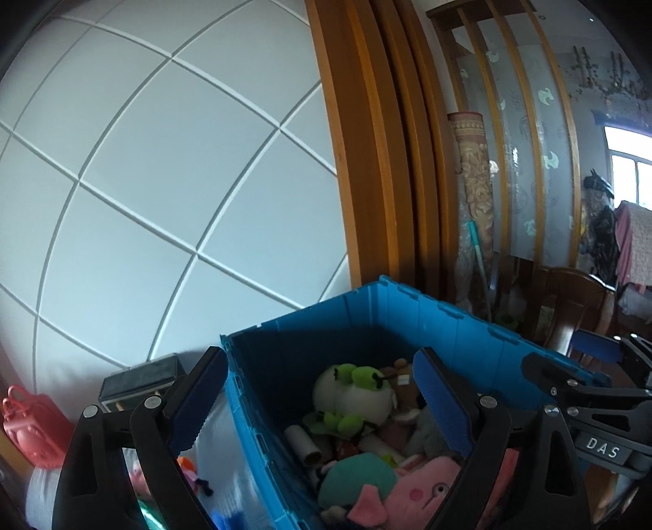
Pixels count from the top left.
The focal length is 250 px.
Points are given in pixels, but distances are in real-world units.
The spot at column 484, row 346 and the spot at column 223, row 435 are 0.66 metres apart.
The distance between the lens and the spot at column 337, row 206 is 0.78 metres.
Taking the spot at column 484, row 346 as the reference, the spot at column 376, row 327 is farther away by 0.28 metres.
Along the camera's viewing axis, the spot at column 313, row 422 is 0.51 metres out.
